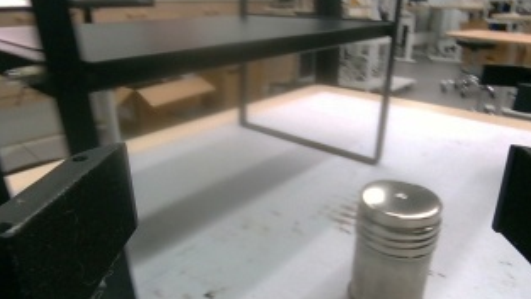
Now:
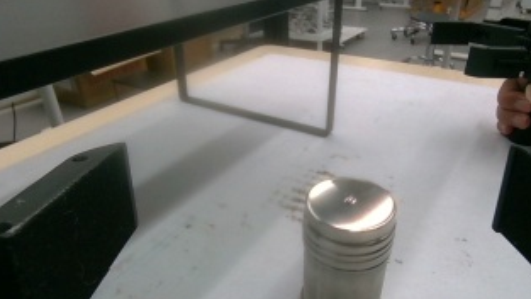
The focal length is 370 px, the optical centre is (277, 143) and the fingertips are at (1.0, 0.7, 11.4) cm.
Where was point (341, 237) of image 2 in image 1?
[392, 223]
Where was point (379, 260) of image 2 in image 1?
[424, 251]
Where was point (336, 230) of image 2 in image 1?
[387, 216]
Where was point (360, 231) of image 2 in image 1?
[409, 219]
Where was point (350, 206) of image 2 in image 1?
[400, 200]
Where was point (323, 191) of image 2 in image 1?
[375, 188]
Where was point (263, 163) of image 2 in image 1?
[314, 182]
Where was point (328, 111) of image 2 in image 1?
[377, 143]
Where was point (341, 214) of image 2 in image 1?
[392, 205]
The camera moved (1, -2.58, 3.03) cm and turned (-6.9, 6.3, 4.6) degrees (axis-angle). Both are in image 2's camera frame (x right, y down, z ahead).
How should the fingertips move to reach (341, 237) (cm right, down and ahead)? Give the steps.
In image 1: (392, 223)
Lens distortion: small
With the camera's turn undone = (392, 223) rotated by (6.9, -6.3, -4.6) degrees = (351, 168)
Shift in y = 168 − 237 = -69 px
Pixels from centre = 168 − 143 = 25 px
Depth = (focal length × move down − pixels from centre × move ahead) / shift = (370 × (-2.58) − 25 × 3.03) / (-69) = (-954.6 − 75.75) / (-69) = -1030.35 / (-69) = 14.9 cm
Right of the camera = (x − centre x) × depth / focal length = (341 − 277) × 14.9 / 370 = 2.6 cm
Down from the camera = (y − centre y) × depth / focal length = (237 − 143) × 14.9 / 370 = 3.8 cm
Offset = (right, down, depth) − fingertips = (2.6, 3.8, 14.9) − (1.0, 0.7, 11.4) = (1.6, 3.1, 3.5) cm
Between the fingers? no
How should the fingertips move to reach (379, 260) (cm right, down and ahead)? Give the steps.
In image 1: (424, 251)
Lens distortion: small
With the camera's turn undone = (424, 251) rotated by (6.9, -6.3, -4.6) degrees = (382, 191)
Shift in y = 191 − 260 = -69 px
Pixels from centre = 191 − 143 = 48 px
Depth = (focal length × move down − pixels from centre × move ahead) / shift = (370 × (-2.58) − 48 × 3.03) / (-69) = (-954.6 − 145.44) / (-69) = -1100.04 / (-69) = 15.9 cm
Right of the camera = (x − centre x) × depth / focal length = (379 − 277) × 15.9 / 370 = 4.4 cm
Down from the camera = (y − centre y) × depth / focal length = (260 − 143) × 15.9 / 370 = 5.0 cm
Offset = (right, down, depth) − fingertips = (4.4, 5.0, 15.9) − (1.0, 0.7, 11.4) = (3.4, 4.3, 4.5) cm
Between the fingers? no
